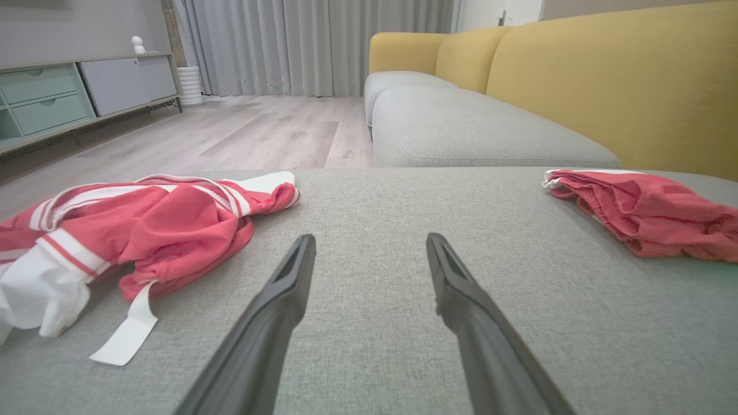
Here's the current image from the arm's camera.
camera to the yellow sofa at pixel x=605, y=74 distance pls -> approx. 757 millimeters
From the viewpoint of this shot, is the point at x=238, y=116 under 4000 millimeters away? Reply YES or NO. -> YES
Give me the direct distance from the yellow sofa at pixel x=605, y=74 to the point at x=599, y=67. -> approx. 34 millimeters
